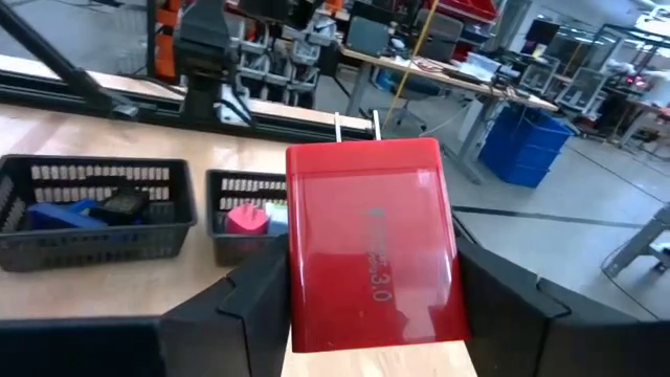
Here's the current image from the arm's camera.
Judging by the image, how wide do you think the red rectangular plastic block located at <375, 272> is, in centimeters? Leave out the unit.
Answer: 4.4
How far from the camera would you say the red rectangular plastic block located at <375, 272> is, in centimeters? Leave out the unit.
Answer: 8.8
